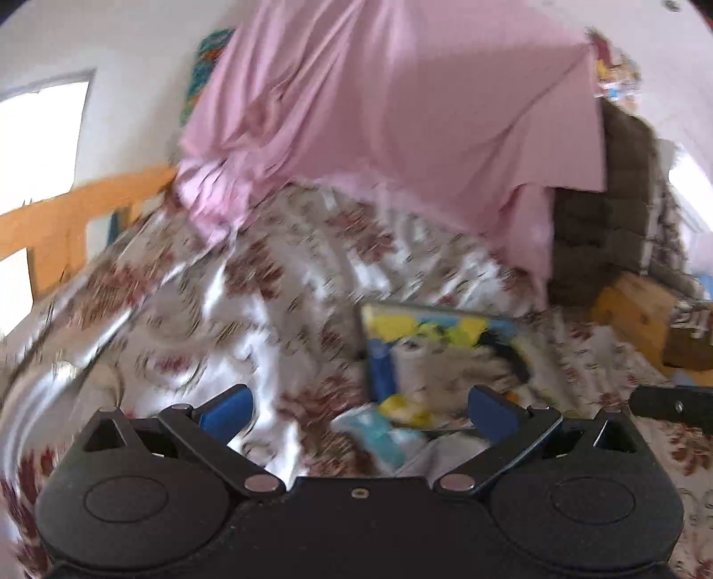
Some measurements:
The camera sees the spot at pixel (178, 389) at a depth of 242 millimeters.
Looking through the camera, the spot at pixel (177, 69) is about 805 millimeters away.
The depth of the spot at pixel (292, 453) is 282 millimeters.
As far as I can tell, the spot at pixel (433, 135) is 933 millimeters from the camera.
